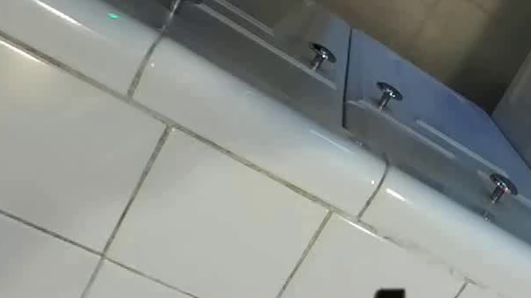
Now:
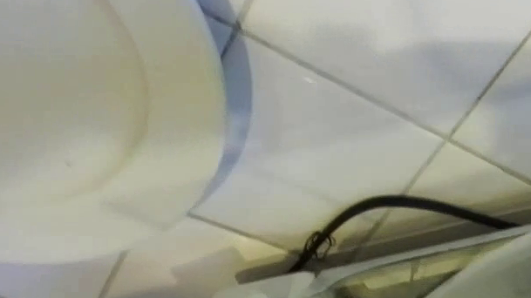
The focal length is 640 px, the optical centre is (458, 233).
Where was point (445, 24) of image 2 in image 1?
out of view
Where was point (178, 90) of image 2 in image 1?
out of view
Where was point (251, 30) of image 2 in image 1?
out of view
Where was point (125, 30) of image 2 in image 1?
out of view
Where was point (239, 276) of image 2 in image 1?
out of view
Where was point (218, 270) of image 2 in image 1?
out of view
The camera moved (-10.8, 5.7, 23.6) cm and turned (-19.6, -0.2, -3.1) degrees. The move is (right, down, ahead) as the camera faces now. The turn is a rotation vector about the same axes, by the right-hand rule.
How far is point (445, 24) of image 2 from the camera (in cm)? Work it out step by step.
Same point in image 1: out of view, so can't triangulate
Depth by eye ≈ 28.4 cm
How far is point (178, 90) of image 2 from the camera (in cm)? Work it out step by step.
Same point in image 1: out of view, so can't triangulate
Depth by eye ≈ 27.1 cm
